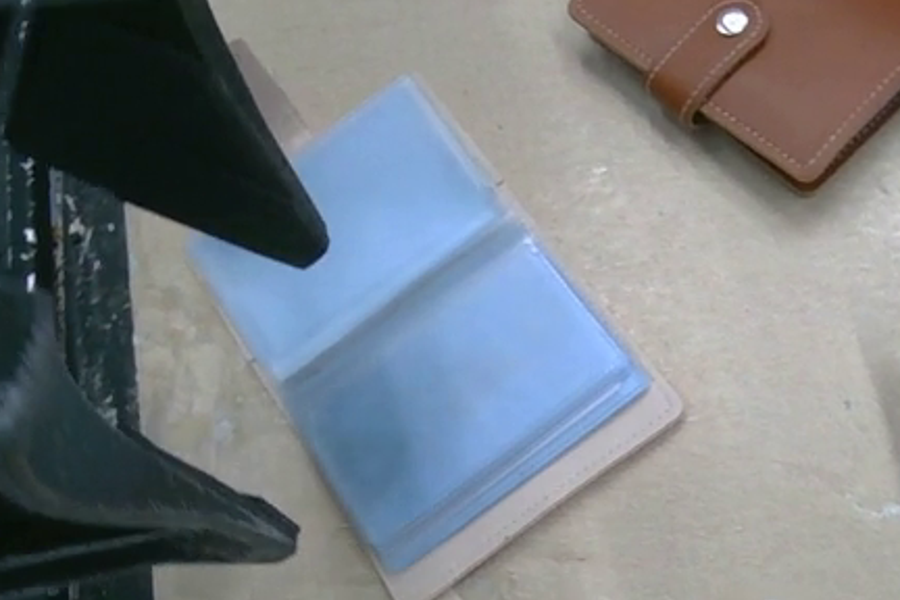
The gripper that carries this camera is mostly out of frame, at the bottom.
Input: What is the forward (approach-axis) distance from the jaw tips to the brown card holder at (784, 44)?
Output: 196 millimeters
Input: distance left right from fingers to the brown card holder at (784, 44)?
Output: right by 71 millimeters
